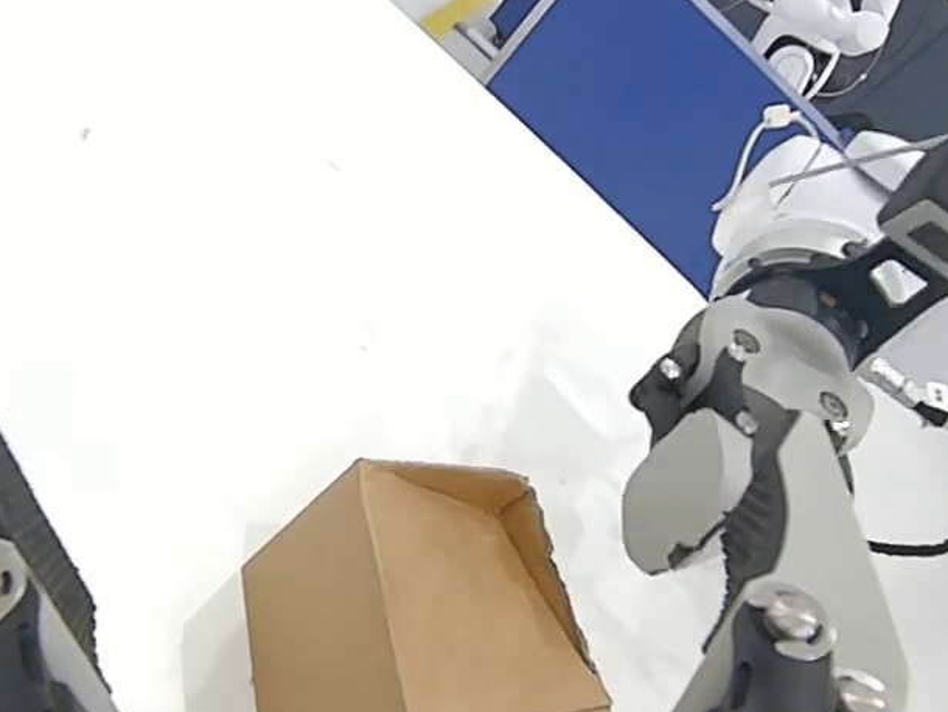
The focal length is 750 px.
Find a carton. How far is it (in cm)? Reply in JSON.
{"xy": [389, 638], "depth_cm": 19.7}
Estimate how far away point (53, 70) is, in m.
0.362
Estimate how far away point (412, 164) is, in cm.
53.3
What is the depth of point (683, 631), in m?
0.411
